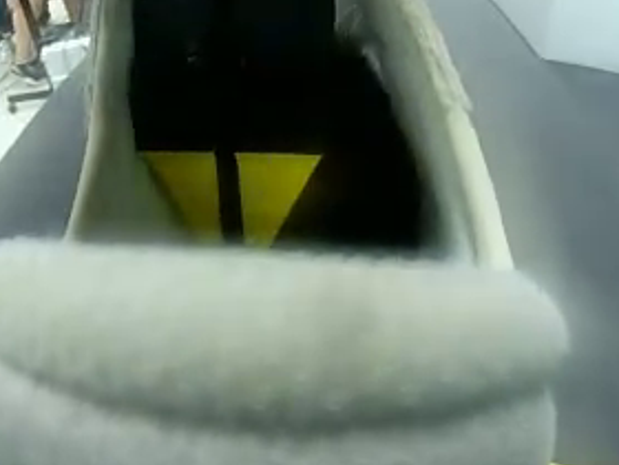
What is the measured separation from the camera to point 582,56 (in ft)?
0.965

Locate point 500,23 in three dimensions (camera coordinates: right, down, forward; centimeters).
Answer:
(16.5, -18.6, 35.6)

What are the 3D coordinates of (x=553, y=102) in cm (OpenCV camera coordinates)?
(15.3, -8.4, 25.8)

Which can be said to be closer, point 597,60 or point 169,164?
point 169,164

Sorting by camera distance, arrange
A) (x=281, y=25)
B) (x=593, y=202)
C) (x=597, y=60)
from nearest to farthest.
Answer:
(x=281, y=25), (x=593, y=202), (x=597, y=60)

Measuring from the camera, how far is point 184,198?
0.368 ft

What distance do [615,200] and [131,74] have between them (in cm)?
21.5

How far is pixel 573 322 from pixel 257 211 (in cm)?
12.2

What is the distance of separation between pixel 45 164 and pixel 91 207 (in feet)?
0.610

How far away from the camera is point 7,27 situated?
1.703 m

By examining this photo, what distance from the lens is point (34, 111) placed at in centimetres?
188.3

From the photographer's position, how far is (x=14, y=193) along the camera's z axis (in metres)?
0.221

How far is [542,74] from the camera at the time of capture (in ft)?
0.938

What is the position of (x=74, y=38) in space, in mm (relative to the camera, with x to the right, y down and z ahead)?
(-958, -811, 1627)

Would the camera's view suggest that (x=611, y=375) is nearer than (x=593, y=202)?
Yes

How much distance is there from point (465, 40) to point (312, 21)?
0.276 meters

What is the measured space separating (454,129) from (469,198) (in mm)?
14

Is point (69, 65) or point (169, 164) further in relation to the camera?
point (69, 65)

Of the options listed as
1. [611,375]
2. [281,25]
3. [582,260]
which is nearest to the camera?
[281,25]

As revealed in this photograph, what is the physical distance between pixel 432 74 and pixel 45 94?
2342 millimetres

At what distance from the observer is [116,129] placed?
9.7cm

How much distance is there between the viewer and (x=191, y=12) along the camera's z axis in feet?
0.309

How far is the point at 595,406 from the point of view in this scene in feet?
0.414
